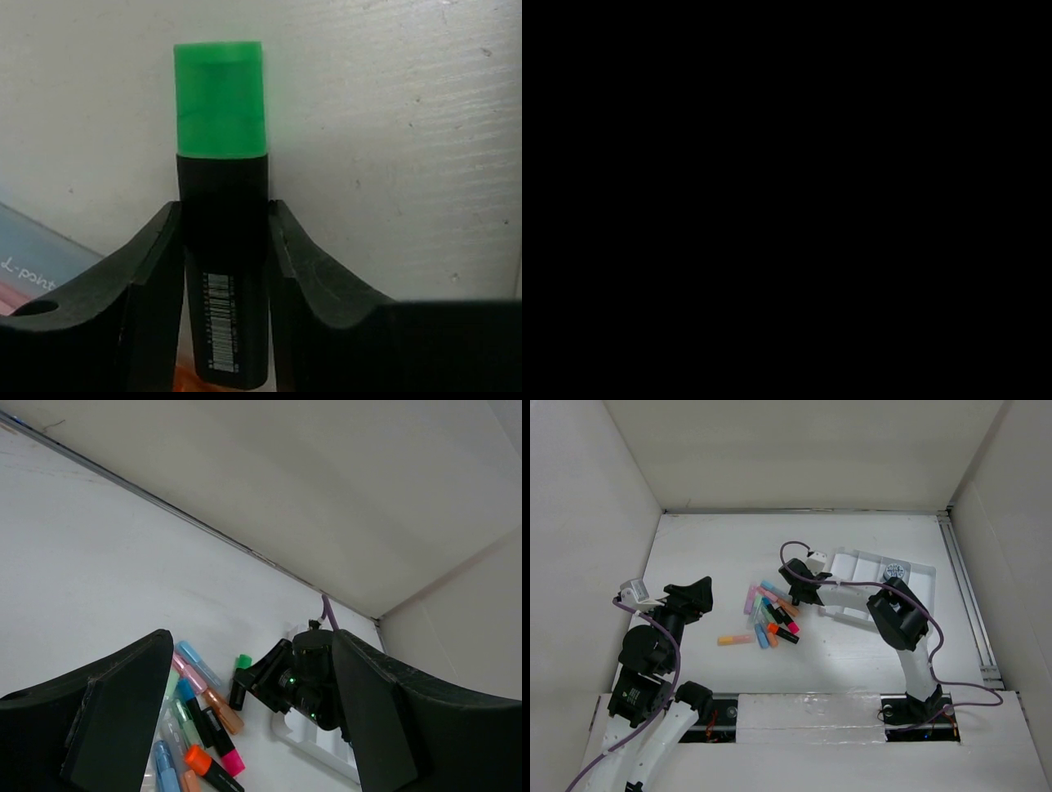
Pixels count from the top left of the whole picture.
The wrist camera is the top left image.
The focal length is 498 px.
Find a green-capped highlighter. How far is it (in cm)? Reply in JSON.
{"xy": [219, 140], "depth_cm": 13.4}
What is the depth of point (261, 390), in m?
0.160
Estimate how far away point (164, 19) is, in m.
0.152
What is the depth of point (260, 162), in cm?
13.7
